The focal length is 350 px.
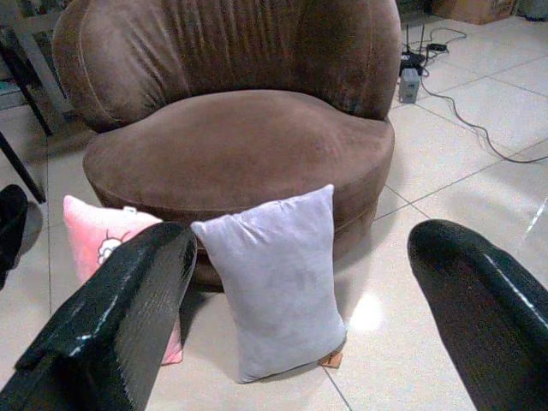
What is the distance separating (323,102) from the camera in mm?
1001

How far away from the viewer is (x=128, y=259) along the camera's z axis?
0.240 feet

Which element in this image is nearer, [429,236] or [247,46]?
[429,236]

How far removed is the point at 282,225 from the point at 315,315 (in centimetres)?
21.1

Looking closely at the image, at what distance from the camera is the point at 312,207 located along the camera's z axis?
0.67m

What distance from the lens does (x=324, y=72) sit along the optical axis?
0.97 m

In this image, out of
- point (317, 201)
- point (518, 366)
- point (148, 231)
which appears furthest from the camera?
point (317, 201)

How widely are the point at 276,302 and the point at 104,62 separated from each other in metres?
0.74

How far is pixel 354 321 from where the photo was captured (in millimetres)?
921

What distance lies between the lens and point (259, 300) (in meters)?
0.67

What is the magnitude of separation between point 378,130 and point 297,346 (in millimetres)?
551

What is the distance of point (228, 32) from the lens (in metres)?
1.02

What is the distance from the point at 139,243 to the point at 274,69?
1069 mm

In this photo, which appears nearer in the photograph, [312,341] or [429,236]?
[429,236]

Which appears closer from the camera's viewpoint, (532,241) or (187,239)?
(187,239)

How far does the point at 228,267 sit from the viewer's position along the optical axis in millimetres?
646

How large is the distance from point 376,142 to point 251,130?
0.30 meters

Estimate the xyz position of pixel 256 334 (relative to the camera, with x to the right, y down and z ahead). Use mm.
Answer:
(-44, 262, 721)

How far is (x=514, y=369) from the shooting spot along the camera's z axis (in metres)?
0.07

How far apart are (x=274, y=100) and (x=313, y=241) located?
1.601 feet

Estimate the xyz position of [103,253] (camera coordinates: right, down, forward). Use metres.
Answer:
(-0.358, 0.095, 0.718)

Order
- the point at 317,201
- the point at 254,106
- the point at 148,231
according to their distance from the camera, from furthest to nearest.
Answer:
the point at 254,106 → the point at 317,201 → the point at 148,231

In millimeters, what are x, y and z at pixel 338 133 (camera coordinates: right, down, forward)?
(144, -175, 842)
